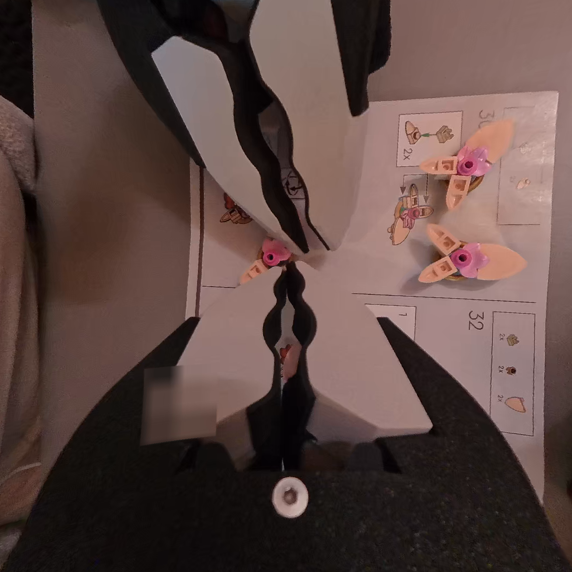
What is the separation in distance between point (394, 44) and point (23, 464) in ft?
1.004

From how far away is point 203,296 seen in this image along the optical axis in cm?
16.6

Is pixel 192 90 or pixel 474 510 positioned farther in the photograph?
pixel 192 90

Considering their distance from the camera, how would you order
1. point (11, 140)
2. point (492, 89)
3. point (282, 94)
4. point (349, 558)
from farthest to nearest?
point (11, 140), point (492, 89), point (282, 94), point (349, 558)

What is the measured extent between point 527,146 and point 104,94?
0.766 ft

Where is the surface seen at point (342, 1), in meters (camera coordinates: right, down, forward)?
(0.015, -0.074, 0.078)

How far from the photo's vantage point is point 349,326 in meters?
0.091

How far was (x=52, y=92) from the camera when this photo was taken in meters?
0.194

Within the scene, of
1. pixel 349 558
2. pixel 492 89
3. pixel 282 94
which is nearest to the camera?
pixel 349 558

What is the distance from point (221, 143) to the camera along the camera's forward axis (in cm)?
11.5

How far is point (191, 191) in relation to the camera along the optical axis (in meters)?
0.169

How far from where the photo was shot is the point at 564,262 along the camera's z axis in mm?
131

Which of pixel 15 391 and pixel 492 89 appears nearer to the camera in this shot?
pixel 492 89

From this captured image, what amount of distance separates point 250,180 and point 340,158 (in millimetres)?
38

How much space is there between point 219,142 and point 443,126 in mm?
109

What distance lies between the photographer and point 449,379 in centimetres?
7.4

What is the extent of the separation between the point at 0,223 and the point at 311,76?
159 mm

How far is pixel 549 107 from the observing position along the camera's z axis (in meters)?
0.135

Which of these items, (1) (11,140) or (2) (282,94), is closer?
(2) (282,94)

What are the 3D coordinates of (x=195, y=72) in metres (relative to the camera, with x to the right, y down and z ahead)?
(-0.030, -0.073, 0.104)

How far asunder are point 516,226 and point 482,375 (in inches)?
2.81

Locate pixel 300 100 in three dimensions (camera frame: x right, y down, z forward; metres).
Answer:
(0.005, -0.059, 0.095)

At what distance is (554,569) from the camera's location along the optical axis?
43mm
